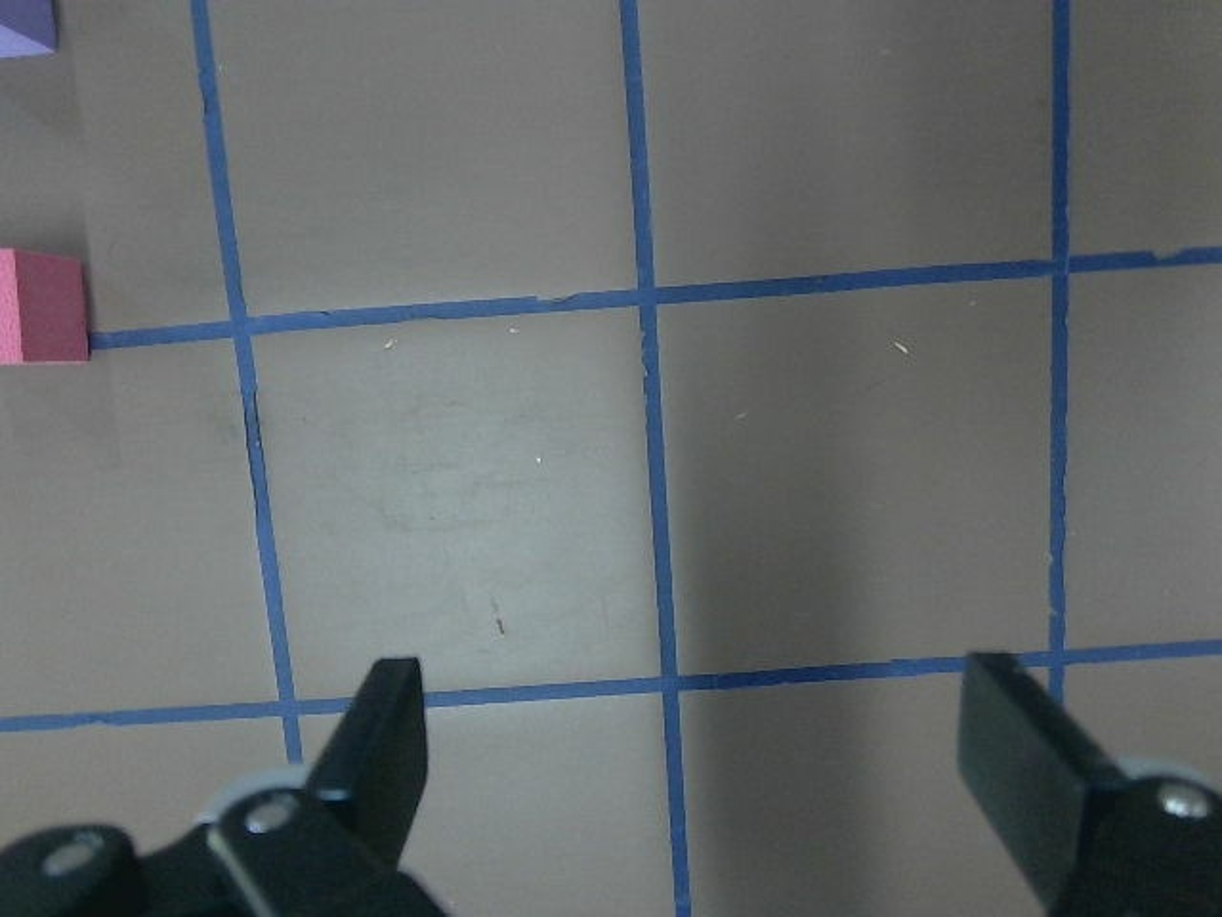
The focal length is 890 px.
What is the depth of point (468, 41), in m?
0.503
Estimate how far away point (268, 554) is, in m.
0.548
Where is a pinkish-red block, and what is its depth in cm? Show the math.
Location: (41, 285)
Edge pixels: (44, 255), (44, 362)
Size in the image = 362 − 255 = 107 px
Real size ≈ 5.9 cm
Distance from the camera = focal length × real size ÷ size in the image = 890 × 5.9 ÷ 107 = 49.1 cm
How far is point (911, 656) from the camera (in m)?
0.554
